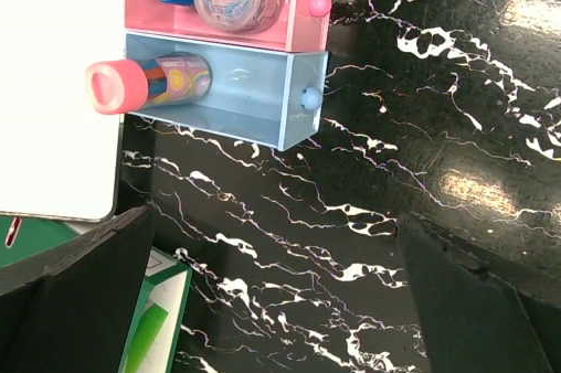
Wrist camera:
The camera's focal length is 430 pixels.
**Question:** To move the pink-capped cylinder at pixel column 122, row 86 toward the middle of the image, do I slide it left or right?
**Answer:** Right.

**Question:** Is the strip of image to the left of the pink-capped cylinder at pixel column 122, row 86 wider than the strip to its right?
**Answer:** No.

